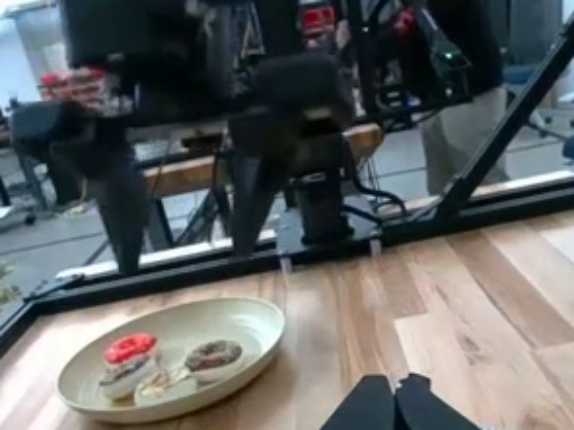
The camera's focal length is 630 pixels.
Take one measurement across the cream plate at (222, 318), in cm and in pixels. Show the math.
Physical size: about 19.4 cm
Edges: (61, 395), (283, 329)
Size in pixels = sqrt((283 - 61)^2 + (395 - 329)^2) = 232 px
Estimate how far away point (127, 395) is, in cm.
53.7
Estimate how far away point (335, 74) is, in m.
0.330
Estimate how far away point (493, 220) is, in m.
0.795
